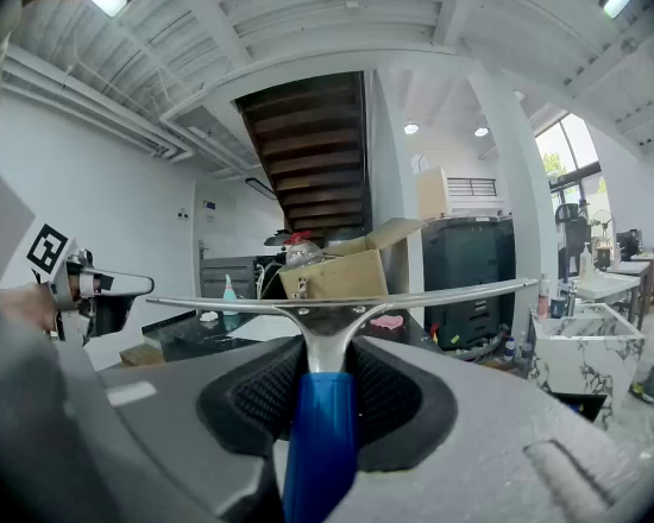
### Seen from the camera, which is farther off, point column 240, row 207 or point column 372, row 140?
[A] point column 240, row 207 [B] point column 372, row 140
A

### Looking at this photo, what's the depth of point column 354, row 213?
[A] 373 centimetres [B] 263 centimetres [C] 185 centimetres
B

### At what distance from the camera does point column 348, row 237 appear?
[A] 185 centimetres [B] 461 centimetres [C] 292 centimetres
A

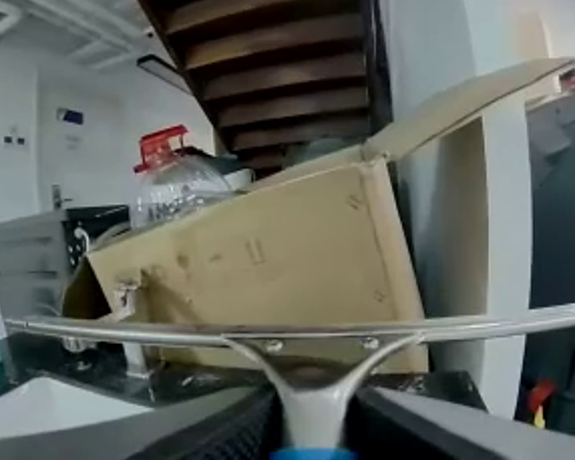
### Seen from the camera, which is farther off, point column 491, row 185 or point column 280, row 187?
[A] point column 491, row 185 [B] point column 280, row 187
A

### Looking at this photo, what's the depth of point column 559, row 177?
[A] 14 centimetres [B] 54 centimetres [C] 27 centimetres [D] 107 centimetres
B

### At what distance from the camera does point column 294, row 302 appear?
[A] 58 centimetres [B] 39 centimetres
B

